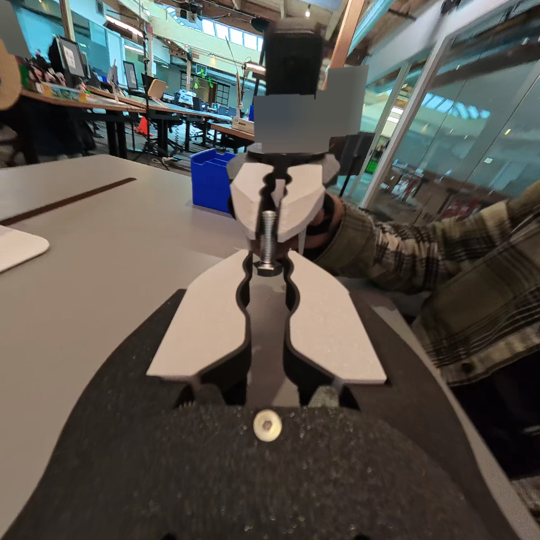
Work out how far the spot at pixel <48, 347> is from the camera's viewpoint.
Answer:
7.5 inches.
Compute the depth of the grey table at <117, 263> in camera coordinates.
Answer:
11.8 inches.
Which one is more distant from the lens: the blue bin at <207, 181> or the spot at pixel <291, 52>?
Answer:
The blue bin at <207, 181>.
farther from camera: the spot at pixel <38, 11> than the silver bolt at <268, 239>?
Answer:
Yes.
How far is the spot at pixel <532, 397> from where the picture was taken?
Answer:
9.6 inches.
At what distance from the camera does the spot at pixel <461, 24> appear?
Answer:
105.8 inches.
Give the 3D distance separating the grey table at <117, 263> and the silver bolt at <268, 239>.
Answer:
10.3 inches.
